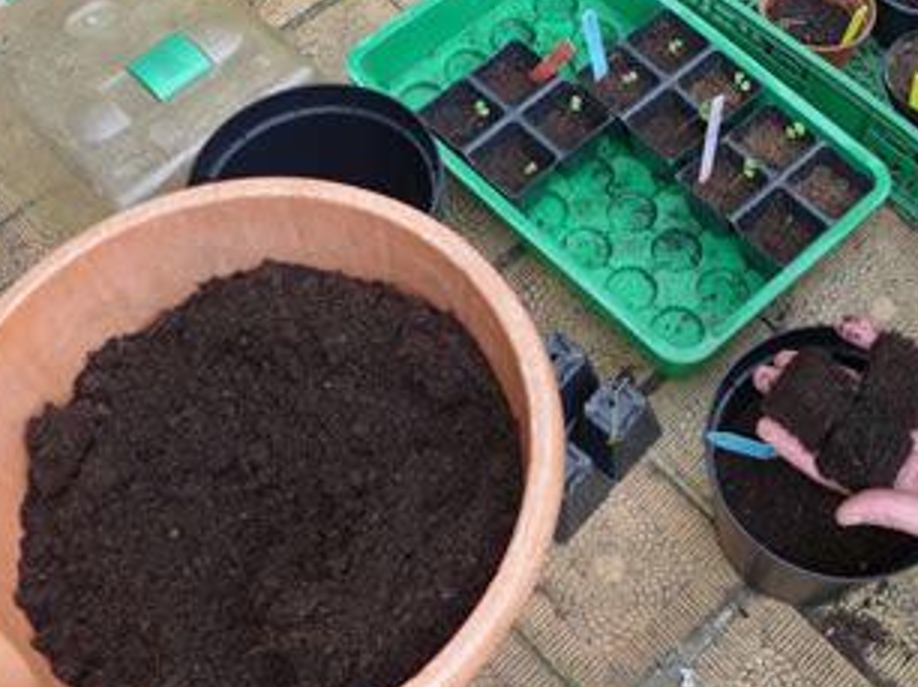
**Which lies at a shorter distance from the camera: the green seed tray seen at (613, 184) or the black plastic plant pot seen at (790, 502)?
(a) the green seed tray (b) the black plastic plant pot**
(b)

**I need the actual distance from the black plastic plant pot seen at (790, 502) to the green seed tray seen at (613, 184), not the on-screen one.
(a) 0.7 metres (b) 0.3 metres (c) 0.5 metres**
(b)

